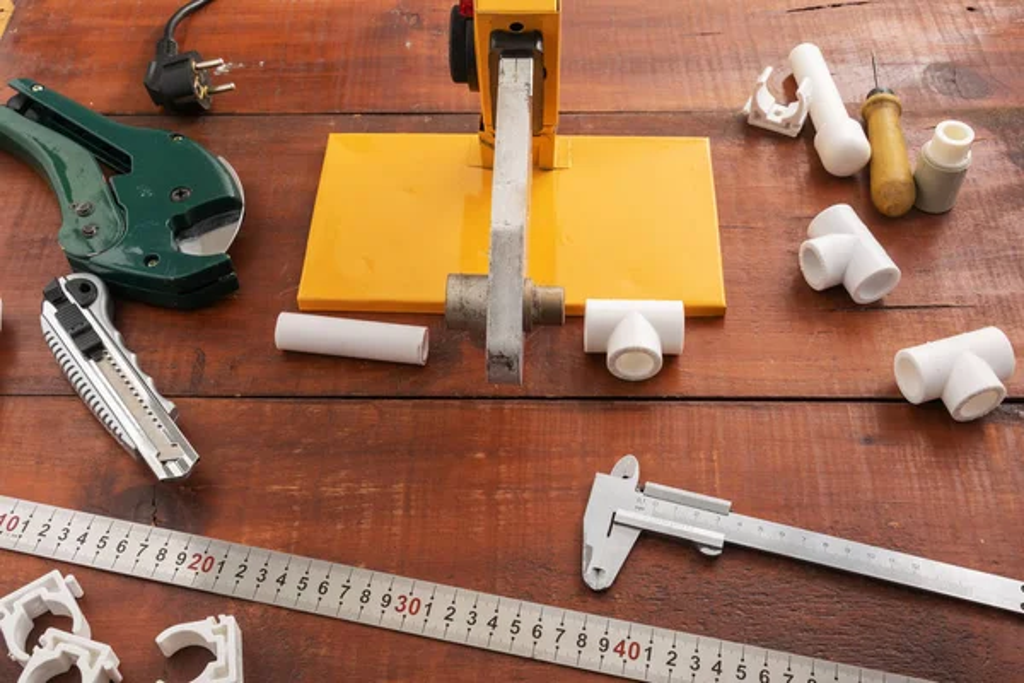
### From the camera's point of view, is the yellow metal base plate more than 630mm away? Reply YES or NO.
YES

### Distance of the point at x=881, y=316 from the lens? Use millimeters. No need to be exact.
1071

### Determine whether the point at x=861, y=79 or the point at x=465, y=463 is closer to the camera.
point at x=465, y=463

